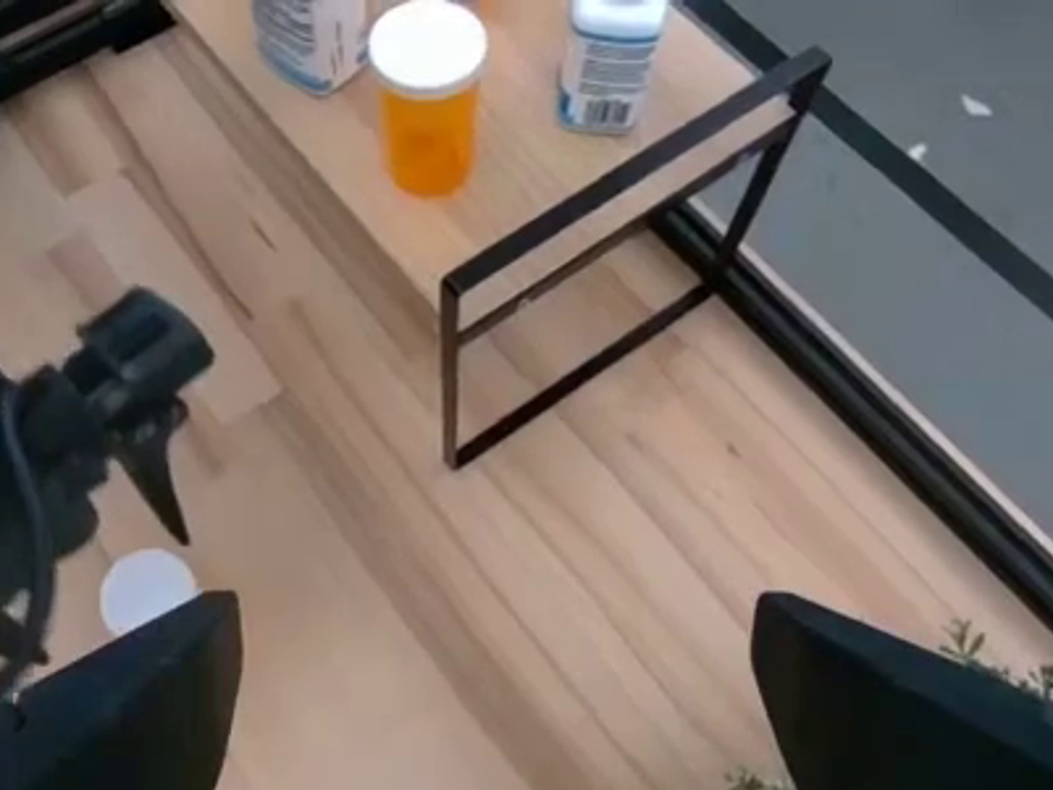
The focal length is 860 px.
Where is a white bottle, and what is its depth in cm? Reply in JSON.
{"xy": [628, 61], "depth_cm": 35.3}
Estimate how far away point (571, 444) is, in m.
0.495
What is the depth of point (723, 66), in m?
0.398
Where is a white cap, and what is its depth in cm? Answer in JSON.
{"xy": [150, 586], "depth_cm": 39.8}
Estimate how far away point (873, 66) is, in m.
1.701
